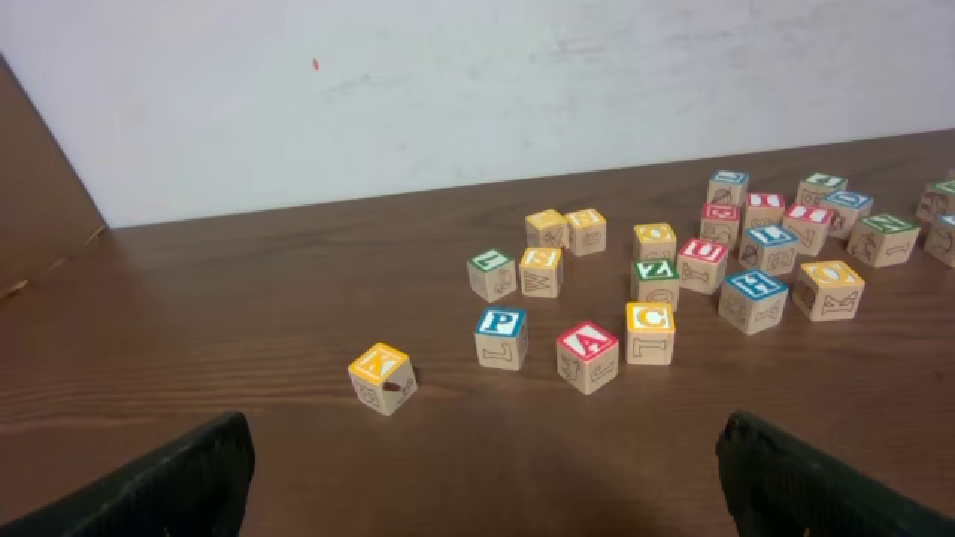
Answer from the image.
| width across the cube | 4 cm. |
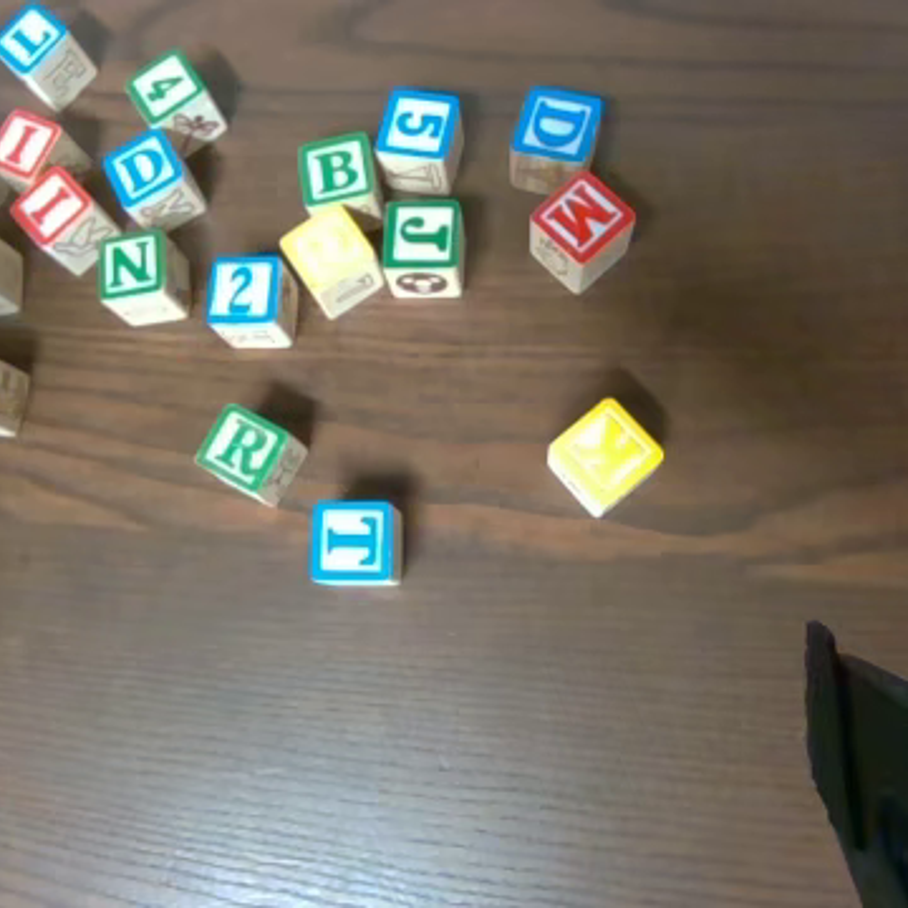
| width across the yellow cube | 3 cm. |
